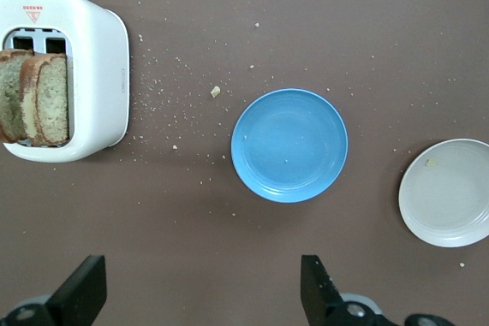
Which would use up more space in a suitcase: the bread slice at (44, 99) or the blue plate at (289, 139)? the blue plate
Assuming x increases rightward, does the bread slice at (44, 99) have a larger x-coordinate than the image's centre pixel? no
